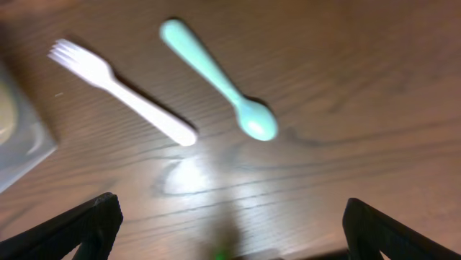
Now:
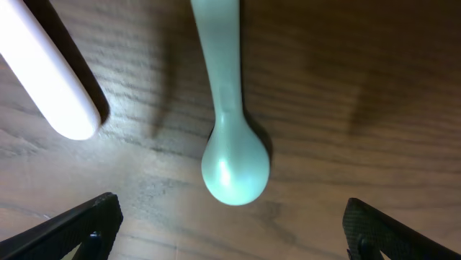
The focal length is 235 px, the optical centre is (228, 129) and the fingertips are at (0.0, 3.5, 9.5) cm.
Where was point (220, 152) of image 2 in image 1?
[245, 118]
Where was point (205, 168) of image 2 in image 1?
[244, 128]
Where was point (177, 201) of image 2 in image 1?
[245, 153]
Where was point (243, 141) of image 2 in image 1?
[250, 107]
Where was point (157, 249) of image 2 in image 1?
[254, 186]
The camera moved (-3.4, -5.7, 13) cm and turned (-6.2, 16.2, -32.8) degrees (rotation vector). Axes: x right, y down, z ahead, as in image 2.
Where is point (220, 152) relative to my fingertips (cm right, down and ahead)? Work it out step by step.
Match in image 1: (245, 118)
Lens distortion: small
Corrected for the turn = (245, 118) rotated by (6.2, -16.2, 32.8) degrees = (192, 86)
Parallax in y = 86 - 152 = -66 px
Pixels from centre = 86 - 129 = -43 px
Depth = (focal length × move down - pixels from centre × move ahead) / parallax = (235 × (-5.7) - (-43) × 13) / (-66) = (-1339.5 - (-559)) / (-66) = -780.5 / (-66) = 11.8 cm
Right of the camera = (x - centre x) × depth / focal length = (220 - 228) × 11.8 / 235 = -0.4 cm
Down from the camera = (y - centre y) × depth / focal length = (152 - 129) × 11.8 / 235 = 1.2 cm
From the fingertips = (right, down, depth) - fingertips = (-0.4, 1.2, 11.8) - (0.0, 3.5, 9.5) = (-0.4, -2.3, 2.3) cm
Between the fingers? no
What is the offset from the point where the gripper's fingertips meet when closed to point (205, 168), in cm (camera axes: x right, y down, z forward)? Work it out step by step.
Match in image 1: (244, 128)
Lens distortion: small
Corrected for the turn = (244, 128) rotated by (6.2, -16.2, 32.8) degrees = (185, 94)
Parallax in y = 94 - 168 = -74 px
Pixels from centre = 94 - 129 = -35 px
Depth = (focal length × move down - pixels from centre × move ahead) / parallax = (235 × (-5.7) - (-35) × 13) / (-74) = (-1339.5 - (-455)) / (-74) = -884.5 / (-74) = 12.0 cm
Right of the camera = (x - centre x) × depth / focal length = (205 - 228) × 12.0 / 235 = -1.2 cm
Down from the camera = (y - centre y) × depth / focal length = (168 - 129) × 12.0 / 235 = 2.0 cm
From the fingertips = (right, down, depth) - fingertips = (-1.2, 2.0, 12.0) - (0.0, 3.5, 9.5) = (-1.2, -1.5, 2.5) cm
Between the fingers? no
